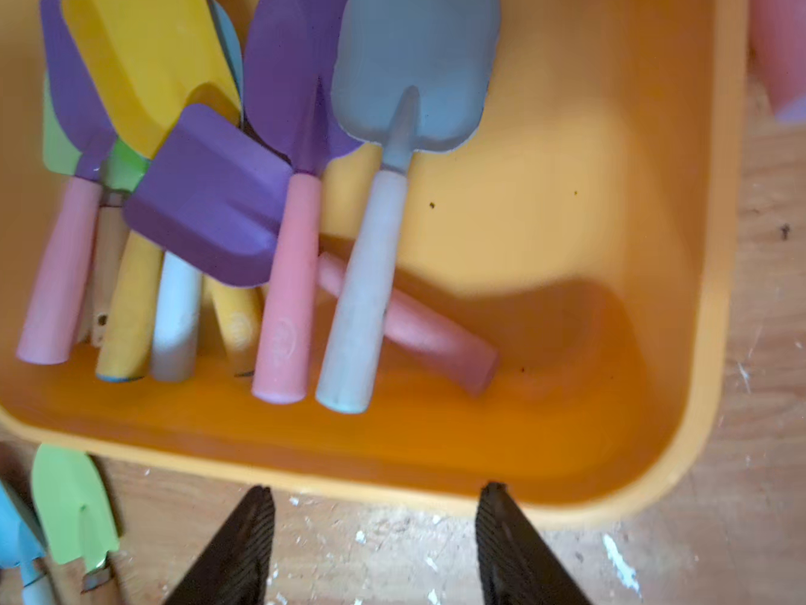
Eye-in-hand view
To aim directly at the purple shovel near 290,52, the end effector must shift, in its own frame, up.
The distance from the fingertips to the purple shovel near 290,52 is 19 centimeters.
